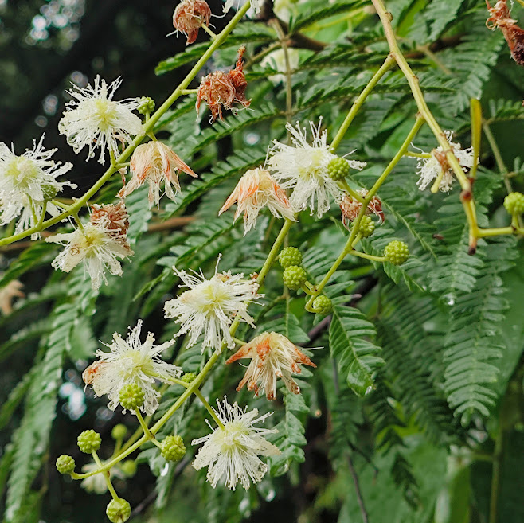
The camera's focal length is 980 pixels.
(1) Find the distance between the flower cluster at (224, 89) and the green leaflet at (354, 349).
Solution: Looks like 6.9 centimeters.
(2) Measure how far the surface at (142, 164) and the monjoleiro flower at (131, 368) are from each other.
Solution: Somewhere around 4.7 centimeters.
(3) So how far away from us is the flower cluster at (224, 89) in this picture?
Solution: The flower cluster at (224, 89) sits about 23.3 centimeters away.
